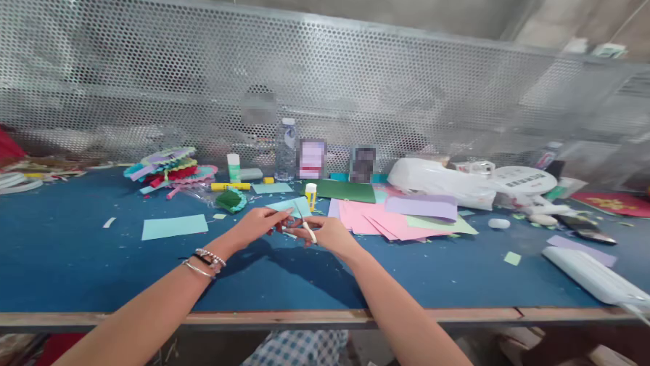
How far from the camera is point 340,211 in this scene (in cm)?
55.9

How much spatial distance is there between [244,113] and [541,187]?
0.921 m

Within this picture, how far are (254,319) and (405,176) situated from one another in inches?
24.00

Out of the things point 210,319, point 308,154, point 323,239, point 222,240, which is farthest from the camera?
point 308,154

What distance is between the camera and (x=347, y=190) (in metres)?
0.710

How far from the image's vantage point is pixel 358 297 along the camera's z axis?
299 mm

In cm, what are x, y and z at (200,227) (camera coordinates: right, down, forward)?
(-24.8, 11.6, 42.1)

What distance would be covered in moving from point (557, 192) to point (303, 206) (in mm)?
888

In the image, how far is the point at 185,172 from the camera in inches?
23.86

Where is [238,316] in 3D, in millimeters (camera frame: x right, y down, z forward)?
(-108, 222, 249)

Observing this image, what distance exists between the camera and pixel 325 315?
0.269m

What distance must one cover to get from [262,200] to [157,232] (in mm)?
243

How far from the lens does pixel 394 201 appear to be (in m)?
0.635

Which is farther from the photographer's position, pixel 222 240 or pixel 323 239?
pixel 323 239

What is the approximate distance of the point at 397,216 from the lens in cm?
56.6

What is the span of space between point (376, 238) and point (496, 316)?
9.12 inches

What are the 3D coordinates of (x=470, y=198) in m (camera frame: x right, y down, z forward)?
(0.386, 0.061, 0.638)

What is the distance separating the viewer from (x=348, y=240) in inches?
13.53

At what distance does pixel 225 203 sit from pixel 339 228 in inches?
11.56

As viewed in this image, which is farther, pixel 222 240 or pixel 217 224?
pixel 217 224

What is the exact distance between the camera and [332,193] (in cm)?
66.5

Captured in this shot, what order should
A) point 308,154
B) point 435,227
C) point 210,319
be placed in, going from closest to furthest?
1. point 210,319
2. point 435,227
3. point 308,154

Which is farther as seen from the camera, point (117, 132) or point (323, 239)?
point (117, 132)
